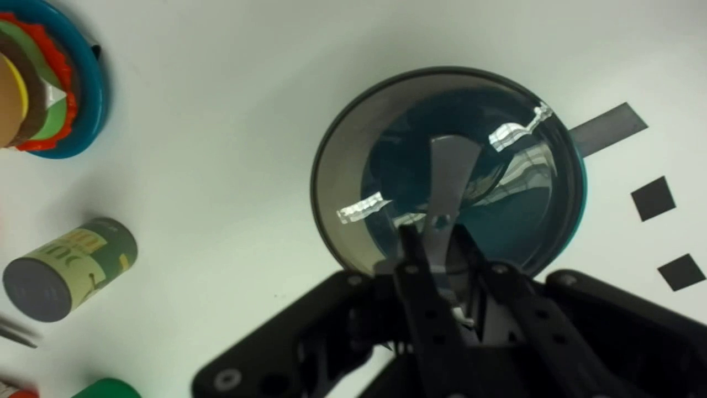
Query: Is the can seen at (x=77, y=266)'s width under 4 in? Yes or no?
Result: yes
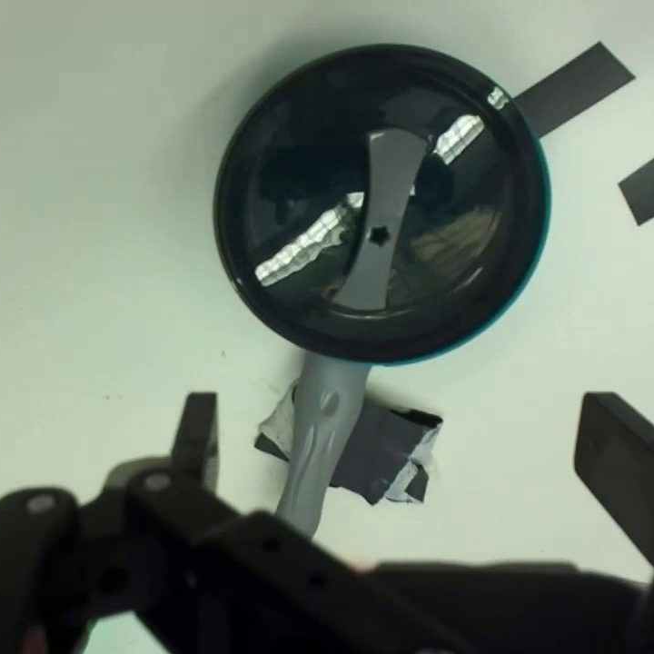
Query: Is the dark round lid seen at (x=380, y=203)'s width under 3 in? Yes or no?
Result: no
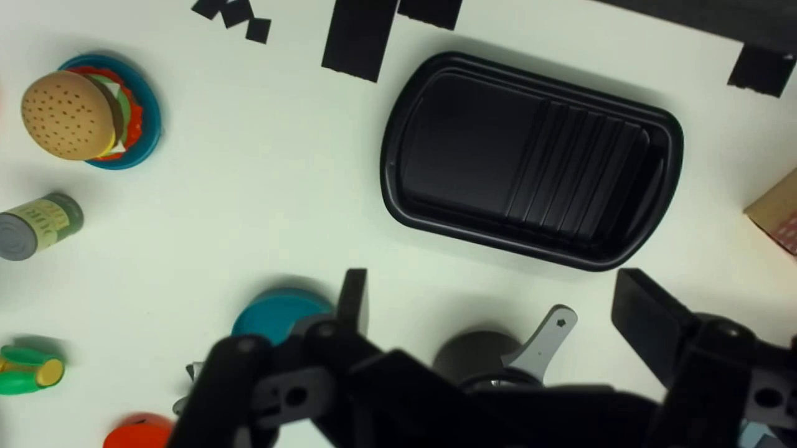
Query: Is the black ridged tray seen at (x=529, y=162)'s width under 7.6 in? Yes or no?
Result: yes
